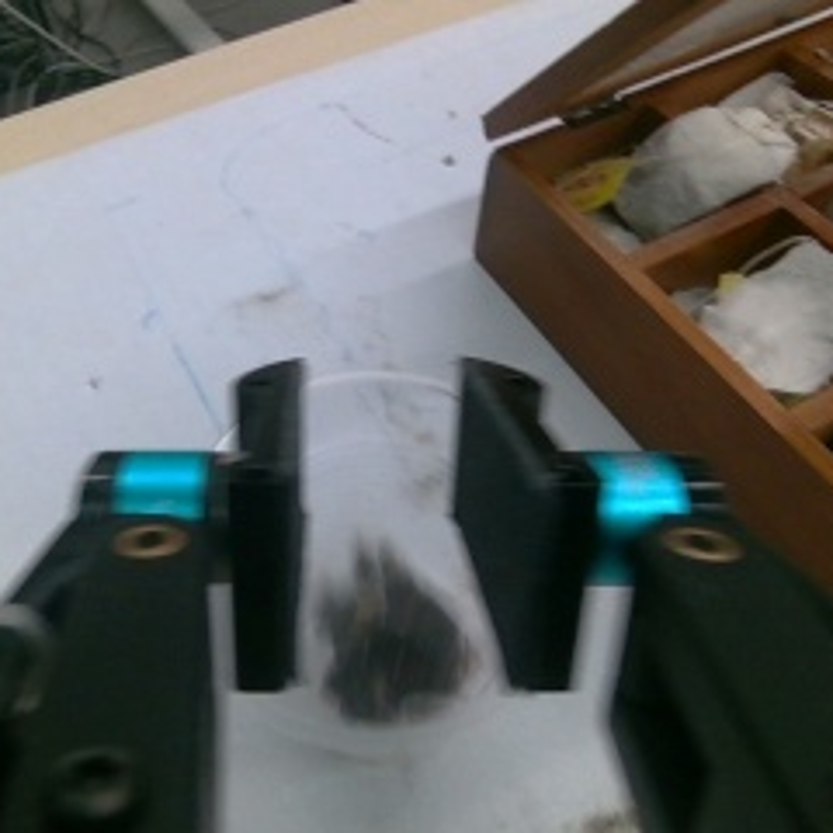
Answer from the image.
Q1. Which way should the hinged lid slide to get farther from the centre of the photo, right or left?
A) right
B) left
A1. A

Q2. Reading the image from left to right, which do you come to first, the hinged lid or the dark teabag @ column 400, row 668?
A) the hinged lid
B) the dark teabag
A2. B

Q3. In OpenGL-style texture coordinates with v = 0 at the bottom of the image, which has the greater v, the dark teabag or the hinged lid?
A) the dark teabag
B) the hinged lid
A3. B

